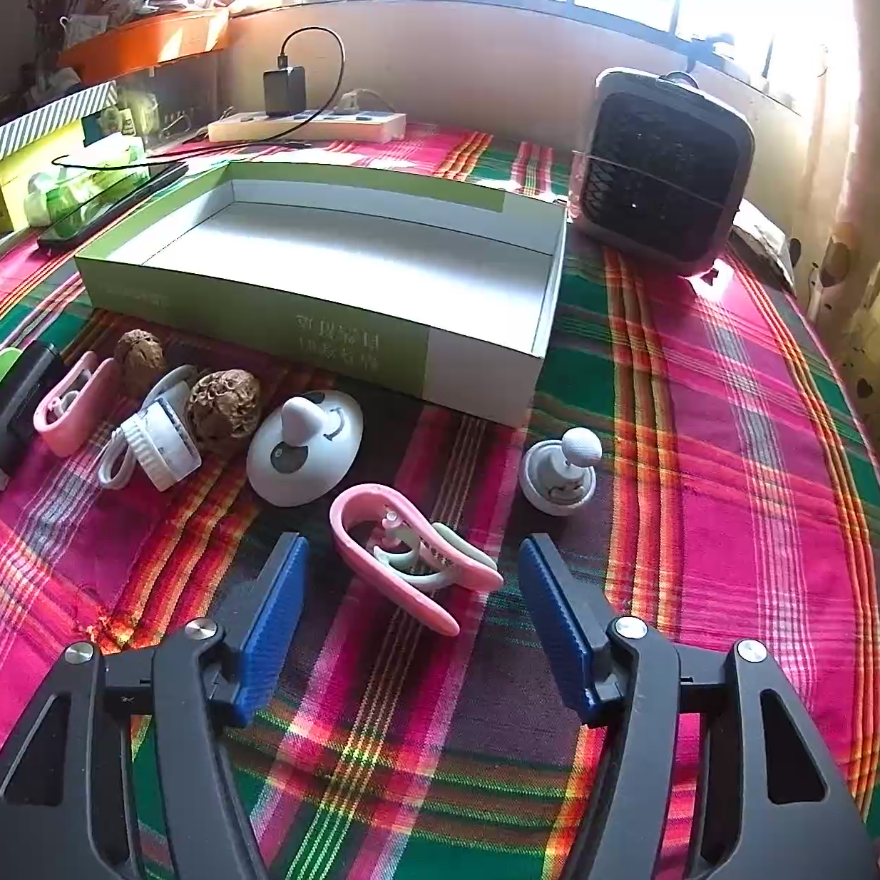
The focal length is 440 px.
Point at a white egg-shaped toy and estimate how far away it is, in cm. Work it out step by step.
Pixel: (307, 449)
Endpoints: (257, 495), (354, 399)
Size in pixels = sqrt((354 - 257)**2 + (495 - 399)**2) = 136 px
Real size ~ 4.2 cm
Depth = focal length * real size / size in pixels = 440 * 4.2 / 136 = 13.6 cm
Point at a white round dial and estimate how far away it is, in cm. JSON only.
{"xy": [161, 446], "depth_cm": 12.0}
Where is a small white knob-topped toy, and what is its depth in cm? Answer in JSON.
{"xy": [560, 474], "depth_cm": 12.6}
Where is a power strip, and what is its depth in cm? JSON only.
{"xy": [313, 130], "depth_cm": 40.3}
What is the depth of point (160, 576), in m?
0.115
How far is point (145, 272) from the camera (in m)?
0.161
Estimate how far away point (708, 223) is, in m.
0.206
